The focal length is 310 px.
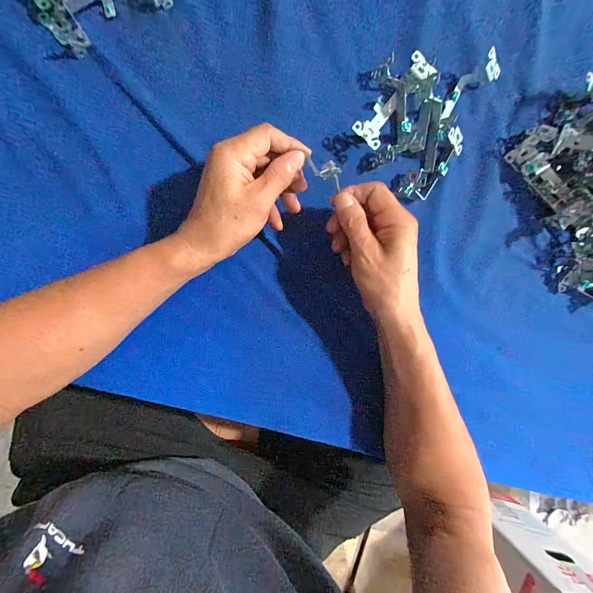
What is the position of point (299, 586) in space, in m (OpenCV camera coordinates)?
(0.002, 0.212, 0.224)

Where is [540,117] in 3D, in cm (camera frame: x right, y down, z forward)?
(28.6, -21.0, 36.0)

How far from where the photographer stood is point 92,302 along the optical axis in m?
0.257

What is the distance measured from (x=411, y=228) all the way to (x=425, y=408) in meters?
0.178

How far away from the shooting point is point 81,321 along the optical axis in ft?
0.843

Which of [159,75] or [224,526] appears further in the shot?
[159,75]

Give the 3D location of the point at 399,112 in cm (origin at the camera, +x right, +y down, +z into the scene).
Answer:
(11.5, -20.6, 34.2)

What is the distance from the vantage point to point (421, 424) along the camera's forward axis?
0.310 metres

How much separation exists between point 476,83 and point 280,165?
265mm

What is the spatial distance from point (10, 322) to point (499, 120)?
52.9cm

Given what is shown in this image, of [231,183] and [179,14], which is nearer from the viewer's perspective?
[231,183]

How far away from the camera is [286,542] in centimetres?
26.8

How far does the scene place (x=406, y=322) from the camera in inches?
11.09

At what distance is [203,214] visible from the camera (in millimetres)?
254

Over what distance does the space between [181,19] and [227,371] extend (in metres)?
0.376

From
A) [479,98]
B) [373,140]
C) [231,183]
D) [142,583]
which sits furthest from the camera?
[479,98]

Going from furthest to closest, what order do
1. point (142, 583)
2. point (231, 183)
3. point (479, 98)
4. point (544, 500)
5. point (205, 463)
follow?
point (544, 500) → point (205, 463) → point (479, 98) → point (231, 183) → point (142, 583)

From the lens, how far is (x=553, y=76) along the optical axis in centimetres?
36.2

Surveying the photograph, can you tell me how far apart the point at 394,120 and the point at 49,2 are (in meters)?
0.343

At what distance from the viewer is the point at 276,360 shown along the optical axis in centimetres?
38.4

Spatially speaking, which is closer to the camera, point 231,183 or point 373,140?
point 231,183

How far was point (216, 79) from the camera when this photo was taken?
0.318m

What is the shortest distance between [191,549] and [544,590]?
95.8 cm
